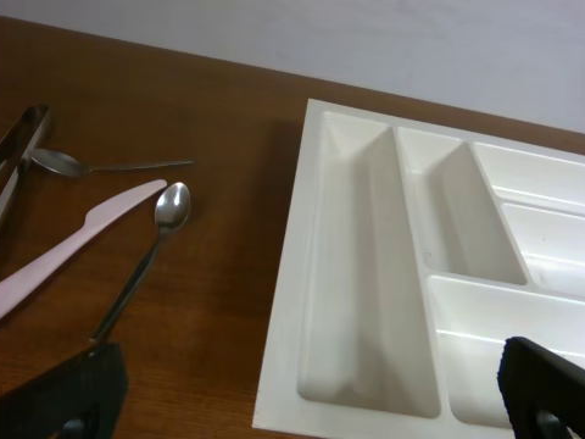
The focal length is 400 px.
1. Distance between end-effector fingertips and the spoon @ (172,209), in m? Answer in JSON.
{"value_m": 0.243}
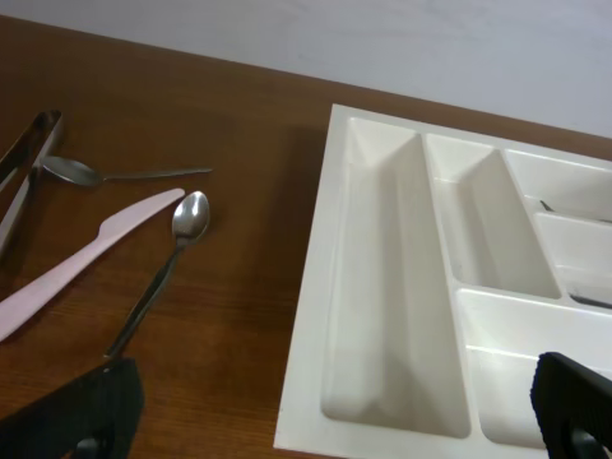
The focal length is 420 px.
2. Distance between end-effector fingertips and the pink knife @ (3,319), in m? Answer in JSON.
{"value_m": 0.234}
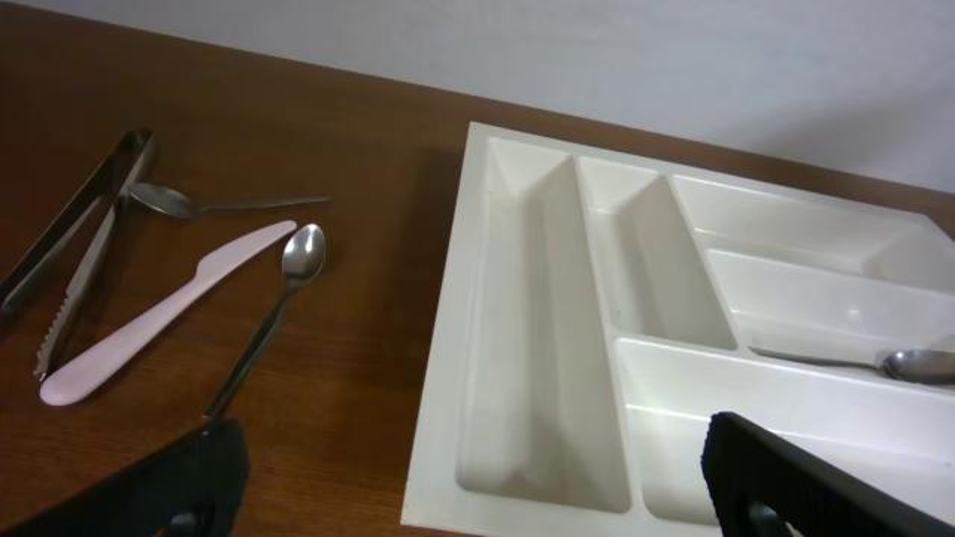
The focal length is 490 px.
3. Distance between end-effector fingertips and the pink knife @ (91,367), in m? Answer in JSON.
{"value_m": 0.235}
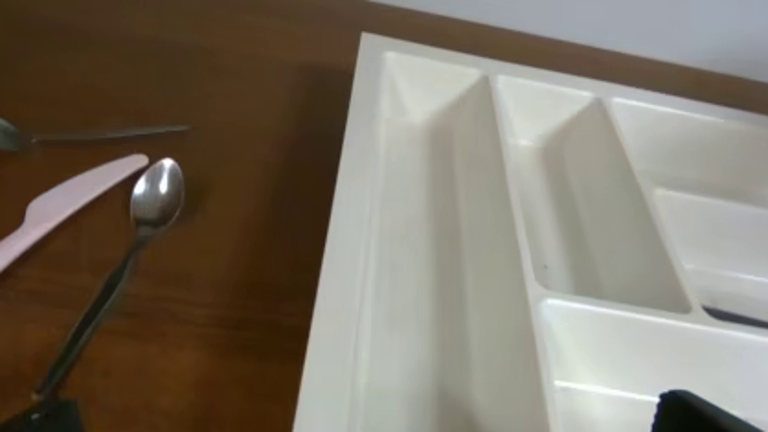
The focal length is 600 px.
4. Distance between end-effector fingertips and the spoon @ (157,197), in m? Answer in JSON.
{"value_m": 0.243}
